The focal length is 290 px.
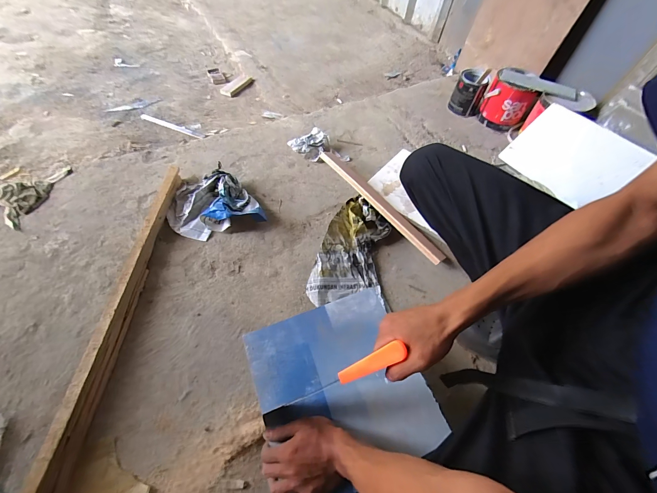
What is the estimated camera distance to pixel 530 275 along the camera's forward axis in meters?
0.33

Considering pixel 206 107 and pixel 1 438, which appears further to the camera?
pixel 206 107

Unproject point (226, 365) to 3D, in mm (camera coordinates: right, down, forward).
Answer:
(-206, 240, 587)

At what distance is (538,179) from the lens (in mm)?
923

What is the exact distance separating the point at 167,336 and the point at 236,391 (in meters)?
0.19

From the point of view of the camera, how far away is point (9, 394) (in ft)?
1.75

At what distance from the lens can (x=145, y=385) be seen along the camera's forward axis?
0.56m

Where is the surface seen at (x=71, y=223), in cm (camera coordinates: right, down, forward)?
(-65.8, -5.8, 74.3)

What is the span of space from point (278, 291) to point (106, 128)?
88.8 centimetres

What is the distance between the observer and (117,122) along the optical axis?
102.2cm

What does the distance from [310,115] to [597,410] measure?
1.08m

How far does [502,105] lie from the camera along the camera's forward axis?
41.00 inches

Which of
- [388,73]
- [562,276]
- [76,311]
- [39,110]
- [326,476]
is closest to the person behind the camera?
[562,276]

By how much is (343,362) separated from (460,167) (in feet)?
1.35

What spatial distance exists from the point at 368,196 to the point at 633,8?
44.33 inches

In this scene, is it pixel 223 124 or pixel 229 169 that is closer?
pixel 229 169

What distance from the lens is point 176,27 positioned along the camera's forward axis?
56.10 inches

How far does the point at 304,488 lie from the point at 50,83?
1.58 meters

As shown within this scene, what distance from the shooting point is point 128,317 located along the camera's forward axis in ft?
2.07

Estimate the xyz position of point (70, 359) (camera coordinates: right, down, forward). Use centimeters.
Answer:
(-51.1, 22.4, 57.5)

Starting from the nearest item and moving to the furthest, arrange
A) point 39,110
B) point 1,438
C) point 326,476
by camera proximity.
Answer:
1. point 326,476
2. point 1,438
3. point 39,110

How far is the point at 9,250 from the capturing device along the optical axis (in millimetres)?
690

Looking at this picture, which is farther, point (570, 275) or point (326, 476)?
point (326, 476)
